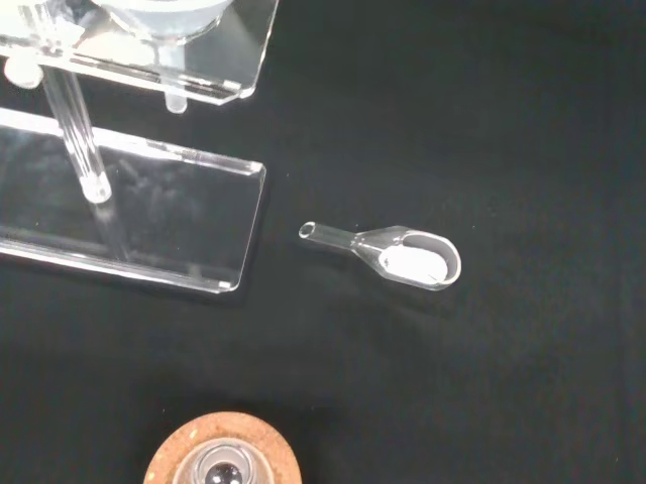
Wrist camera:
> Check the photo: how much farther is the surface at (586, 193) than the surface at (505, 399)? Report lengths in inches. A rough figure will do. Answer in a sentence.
The depth of the surface at (586, 193) exceeds that of the surface at (505, 399) by 3in.
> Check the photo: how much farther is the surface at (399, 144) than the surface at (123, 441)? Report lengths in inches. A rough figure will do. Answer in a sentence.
The depth of the surface at (399, 144) exceeds that of the surface at (123, 441) by 5in.
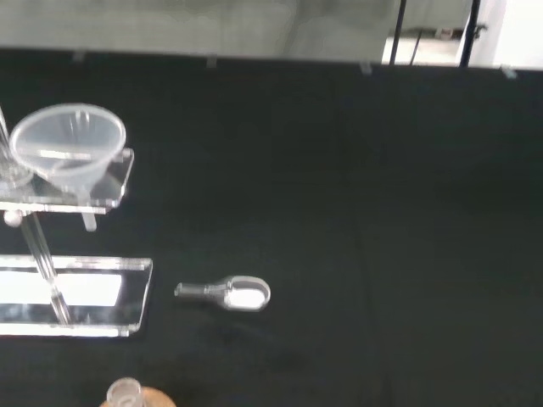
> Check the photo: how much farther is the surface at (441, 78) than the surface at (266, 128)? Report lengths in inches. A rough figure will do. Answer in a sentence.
The depth of the surface at (441, 78) exceeds that of the surface at (266, 128) by 6in.
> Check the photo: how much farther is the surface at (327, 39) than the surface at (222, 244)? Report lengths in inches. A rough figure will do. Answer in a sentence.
The depth of the surface at (327, 39) exceeds that of the surface at (222, 244) by 17in.
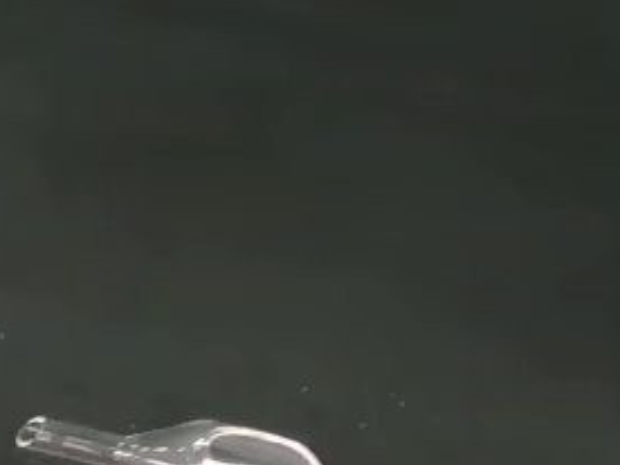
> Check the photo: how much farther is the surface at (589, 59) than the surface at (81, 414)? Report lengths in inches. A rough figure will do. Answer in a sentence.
The depth of the surface at (589, 59) exceeds that of the surface at (81, 414) by 7in.
